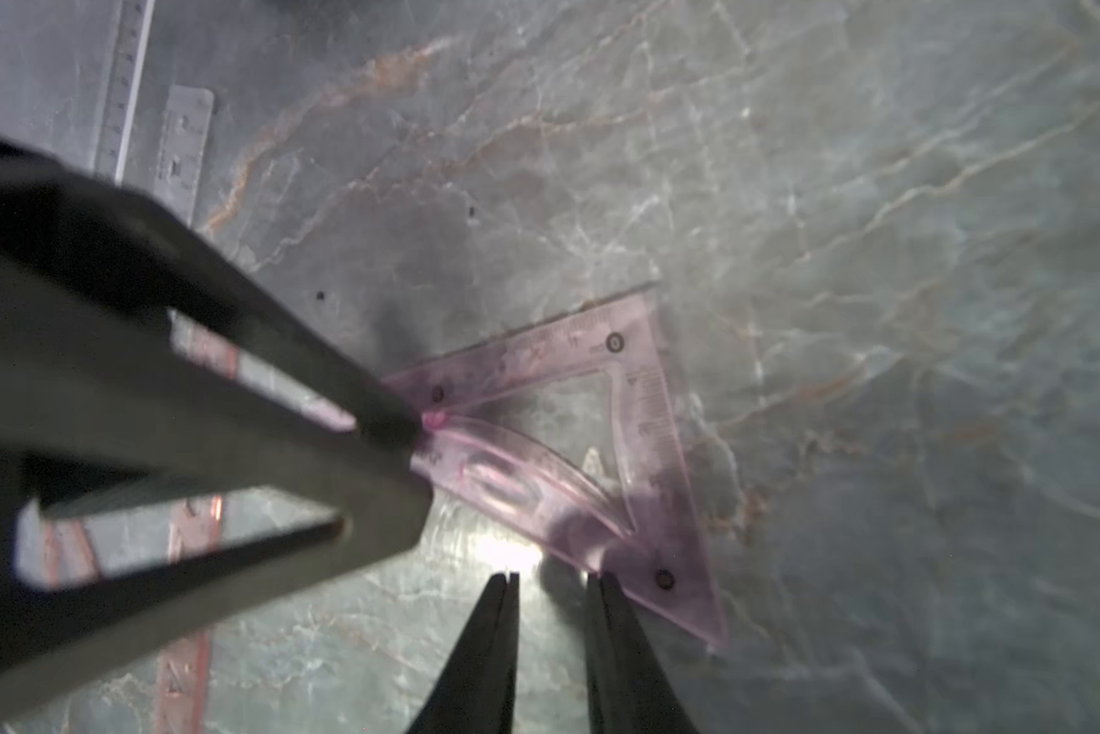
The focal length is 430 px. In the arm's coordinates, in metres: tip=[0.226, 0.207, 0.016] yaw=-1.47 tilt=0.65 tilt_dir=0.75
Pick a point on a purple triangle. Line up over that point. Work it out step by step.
Purple triangle: pixel (530, 489)
Spot straight below the gripper: (563, 587)
Error right in the picture ≈ -0.009 m
Error up in the picture ≈ 0.021 m
Picture right, in the arm's axes = (cos(yaw), sin(yaw)) = (cos(-1.47), sin(-1.47)) = (0.101, -0.995)
Picture up, in the arm's axes = (-sin(yaw), cos(yaw)) = (0.995, 0.101)
Move = error right · picture right + error up · picture up = -0.009 · (0.101, -0.995) + 0.021 · (0.995, 0.101) = (0.020, 0.011) m
Goal = tip + move = (0.226, 0.207) + (0.020, 0.011) = (0.246, 0.218) m
Distance to move = √(0.020² + 0.011²) = 0.023 m
Lined up before moving (within 0.02 m)? 0.023 ≥ 0.02, so no
